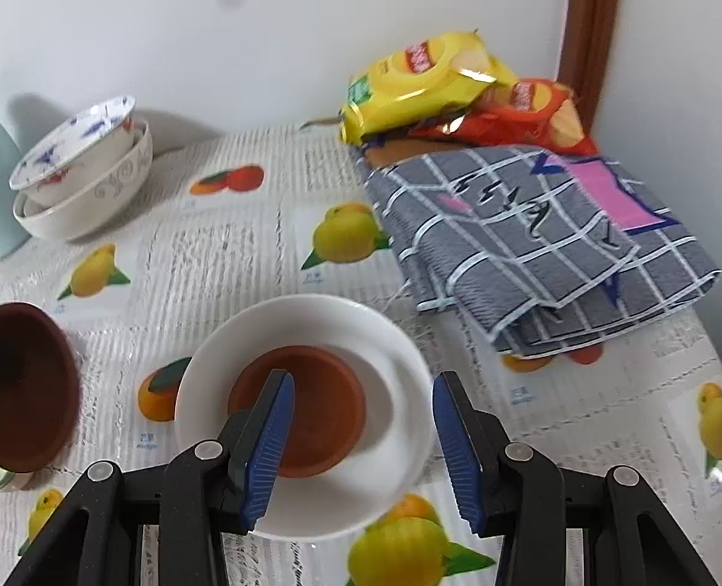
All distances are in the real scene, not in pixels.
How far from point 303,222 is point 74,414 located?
9.64 inches

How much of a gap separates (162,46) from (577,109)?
59.3 centimetres

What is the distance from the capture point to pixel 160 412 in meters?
0.21

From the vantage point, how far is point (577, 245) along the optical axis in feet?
0.81

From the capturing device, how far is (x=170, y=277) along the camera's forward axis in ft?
0.94

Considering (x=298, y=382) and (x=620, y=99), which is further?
(x=620, y=99)

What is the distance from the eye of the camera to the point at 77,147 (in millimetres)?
358

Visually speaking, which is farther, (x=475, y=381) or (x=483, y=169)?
(x=483, y=169)

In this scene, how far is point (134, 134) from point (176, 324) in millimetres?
244

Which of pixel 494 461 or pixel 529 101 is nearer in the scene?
pixel 494 461

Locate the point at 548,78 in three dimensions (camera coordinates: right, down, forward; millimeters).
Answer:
(289, -331, 456)

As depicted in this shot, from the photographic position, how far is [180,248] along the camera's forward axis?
306 mm

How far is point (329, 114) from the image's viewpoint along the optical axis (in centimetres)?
45.6

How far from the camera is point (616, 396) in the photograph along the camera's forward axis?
0.20 m

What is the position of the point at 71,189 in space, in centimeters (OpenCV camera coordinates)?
(-28.8, -10.1, 28.0)

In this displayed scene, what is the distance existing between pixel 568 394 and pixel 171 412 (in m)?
0.26

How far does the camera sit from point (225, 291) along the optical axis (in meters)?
0.28

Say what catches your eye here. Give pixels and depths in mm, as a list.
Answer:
- yellow snack bag [417, 85]: 319 mm
- white plate [393, 394]: 179 mm
- orange snack bag [533, 115]: 317 mm
- small brown bowl [320, 412]: 171 mm
- folded grey checked cloth [539, 248]: 245 mm
- table [235, 260]: 294 mm
